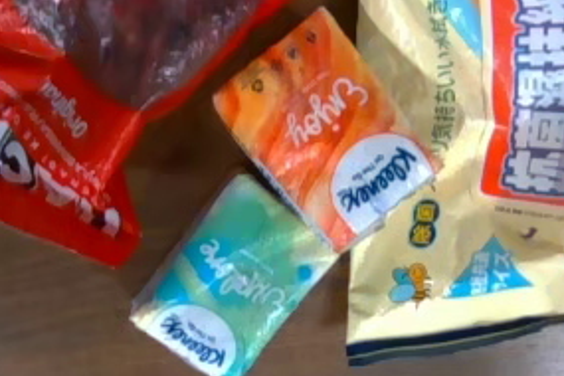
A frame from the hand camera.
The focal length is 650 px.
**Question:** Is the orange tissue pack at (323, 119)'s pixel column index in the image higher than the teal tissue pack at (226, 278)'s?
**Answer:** yes

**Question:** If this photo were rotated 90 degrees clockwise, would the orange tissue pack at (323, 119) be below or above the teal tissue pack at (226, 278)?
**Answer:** below

